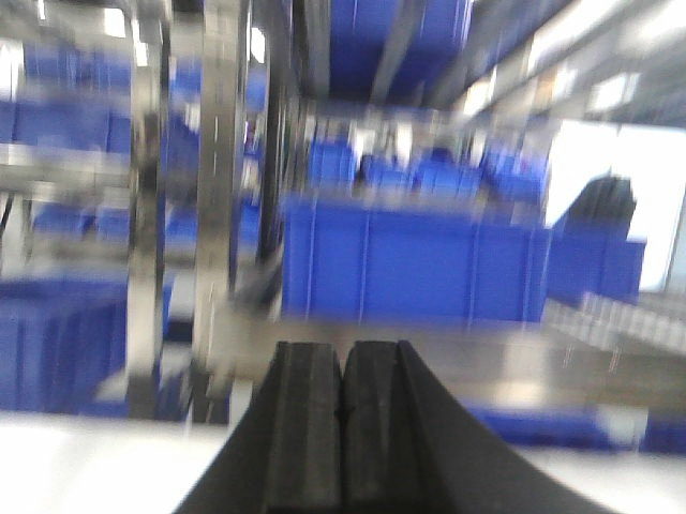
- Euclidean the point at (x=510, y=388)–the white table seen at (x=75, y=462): 52.4 cm.
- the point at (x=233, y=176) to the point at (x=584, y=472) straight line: 59.0 cm.
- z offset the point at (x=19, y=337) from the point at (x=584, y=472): 10.3 cm.
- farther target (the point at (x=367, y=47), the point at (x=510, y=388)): The point at (x=367, y=47).
